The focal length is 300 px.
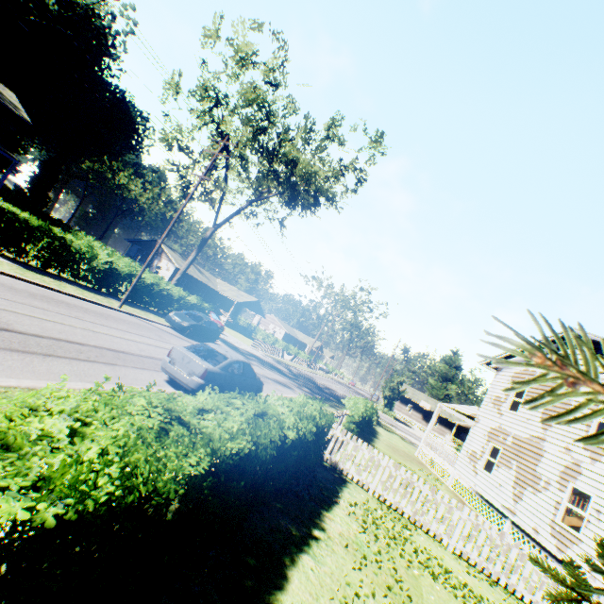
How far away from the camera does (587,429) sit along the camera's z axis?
40.0ft

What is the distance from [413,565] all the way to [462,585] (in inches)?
57.0

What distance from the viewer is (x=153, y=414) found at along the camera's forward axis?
9.87 ft

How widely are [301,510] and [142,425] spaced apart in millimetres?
5491

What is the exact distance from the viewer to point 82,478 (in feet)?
6.87

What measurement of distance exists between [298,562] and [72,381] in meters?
5.84

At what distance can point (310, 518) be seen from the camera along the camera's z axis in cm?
638

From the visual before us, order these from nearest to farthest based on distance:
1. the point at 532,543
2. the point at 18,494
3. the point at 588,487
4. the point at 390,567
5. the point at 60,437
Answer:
the point at 18,494, the point at 60,437, the point at 390,567, the point at 588,487, the point at 532,543

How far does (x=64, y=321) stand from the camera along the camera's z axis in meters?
10.1

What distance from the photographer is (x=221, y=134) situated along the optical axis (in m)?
24.1

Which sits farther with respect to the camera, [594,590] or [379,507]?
[379,507]

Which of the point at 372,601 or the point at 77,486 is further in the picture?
the point at 372,601

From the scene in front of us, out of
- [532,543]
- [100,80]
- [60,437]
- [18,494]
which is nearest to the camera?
[18,494]

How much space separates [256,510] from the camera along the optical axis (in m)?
5.66

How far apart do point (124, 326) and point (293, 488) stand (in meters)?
10.8

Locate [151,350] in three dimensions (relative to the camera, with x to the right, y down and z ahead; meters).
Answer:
(-6.13, 1.98, 12.30)

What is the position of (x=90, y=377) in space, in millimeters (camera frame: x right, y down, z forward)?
(-5084, 1823, 7246)

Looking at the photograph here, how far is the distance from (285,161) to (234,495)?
23640 millimetres

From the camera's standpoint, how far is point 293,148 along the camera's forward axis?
2239 cm

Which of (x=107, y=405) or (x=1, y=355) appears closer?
(x=107, y=405)

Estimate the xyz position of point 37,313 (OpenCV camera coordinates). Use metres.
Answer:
(-8.27, 0.37, 9.44)

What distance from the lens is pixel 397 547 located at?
7.06 m

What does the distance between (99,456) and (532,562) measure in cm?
432
